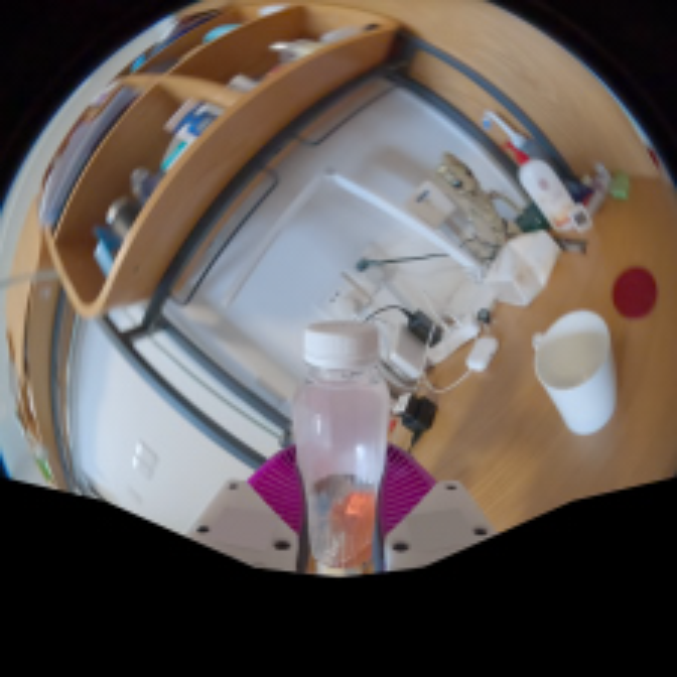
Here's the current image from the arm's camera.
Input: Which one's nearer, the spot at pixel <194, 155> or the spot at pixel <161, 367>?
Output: spot at pixel <194, 155>
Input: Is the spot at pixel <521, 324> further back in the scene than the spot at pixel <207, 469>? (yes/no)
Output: No.
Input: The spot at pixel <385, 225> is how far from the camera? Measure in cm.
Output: 51.2
